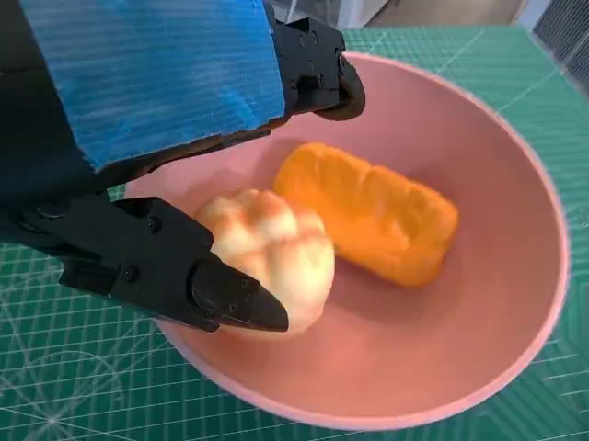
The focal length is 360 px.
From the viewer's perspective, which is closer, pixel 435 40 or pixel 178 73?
pixel 178 73

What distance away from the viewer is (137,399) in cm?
19.5

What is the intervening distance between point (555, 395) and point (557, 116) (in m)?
0.275

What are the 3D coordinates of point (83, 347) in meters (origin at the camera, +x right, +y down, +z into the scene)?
(-0.121, 0.072, 0.207)

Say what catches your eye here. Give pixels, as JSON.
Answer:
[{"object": "pale round bread", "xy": [271, 253]}]

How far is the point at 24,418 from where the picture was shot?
0.186 meters

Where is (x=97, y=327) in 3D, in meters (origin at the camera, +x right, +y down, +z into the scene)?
(-0.117, 0.062, 0.213)

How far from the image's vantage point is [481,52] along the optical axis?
0.406 metres

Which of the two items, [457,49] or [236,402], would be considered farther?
[457,49]

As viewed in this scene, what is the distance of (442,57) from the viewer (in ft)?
1.292

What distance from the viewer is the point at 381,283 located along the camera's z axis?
0.762ft

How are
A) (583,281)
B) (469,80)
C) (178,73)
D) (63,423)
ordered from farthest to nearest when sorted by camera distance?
(469,80) → (583,281) → (63,423) → (178,73)

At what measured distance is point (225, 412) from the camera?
0.640 feet

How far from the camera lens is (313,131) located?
241mm

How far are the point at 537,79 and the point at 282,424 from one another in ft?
1.394

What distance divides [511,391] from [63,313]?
0.273 m

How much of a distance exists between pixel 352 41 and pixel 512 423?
1.224 feet

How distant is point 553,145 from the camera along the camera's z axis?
0.332 m
